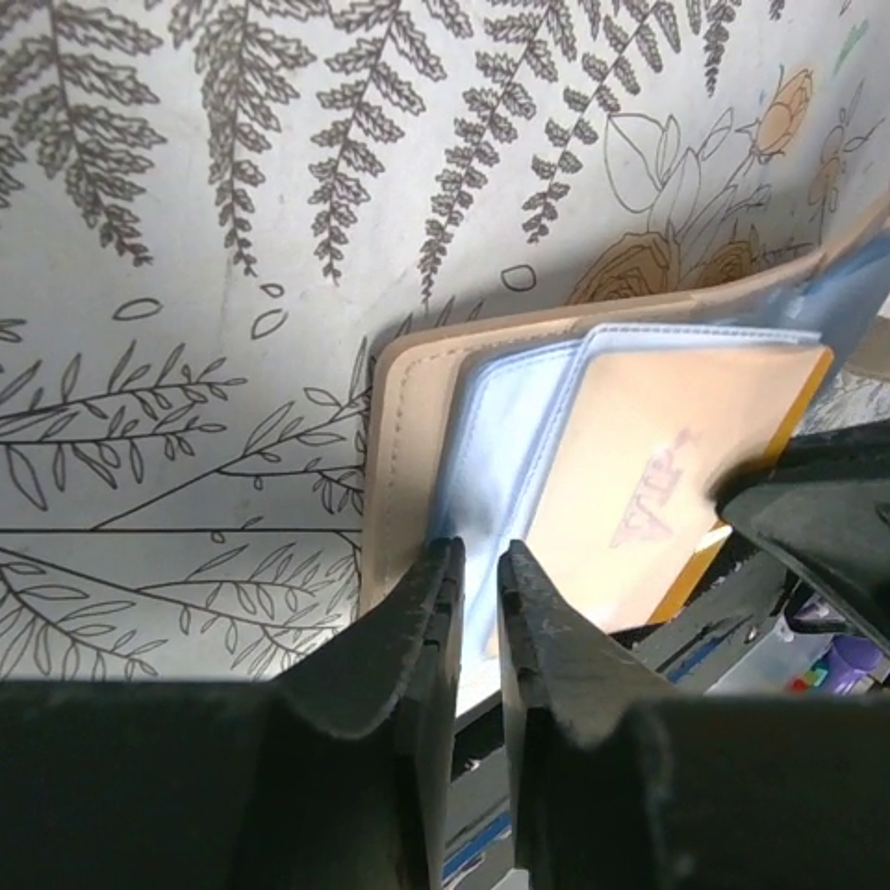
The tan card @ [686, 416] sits 5 cm from the gripper's fingertips.
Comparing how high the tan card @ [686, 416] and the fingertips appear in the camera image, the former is higher.
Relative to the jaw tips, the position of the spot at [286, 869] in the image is lower.
